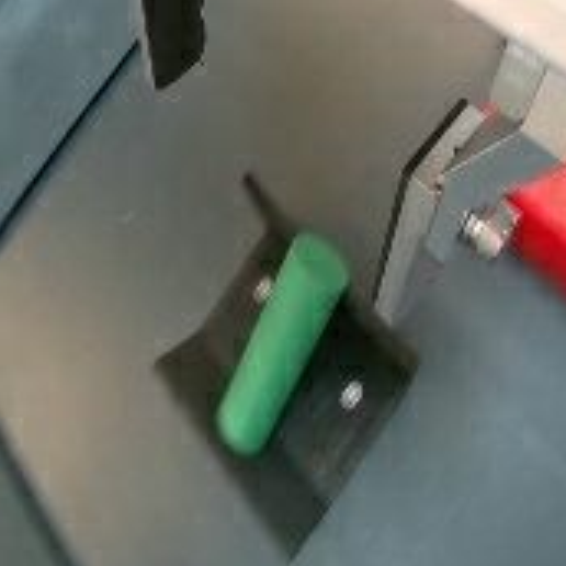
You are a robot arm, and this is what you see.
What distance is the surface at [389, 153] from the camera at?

13.8 inches or so.

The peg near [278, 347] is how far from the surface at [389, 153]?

Looks like 5.6 inches.

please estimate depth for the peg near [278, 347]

About 10.7 inches from the camera.

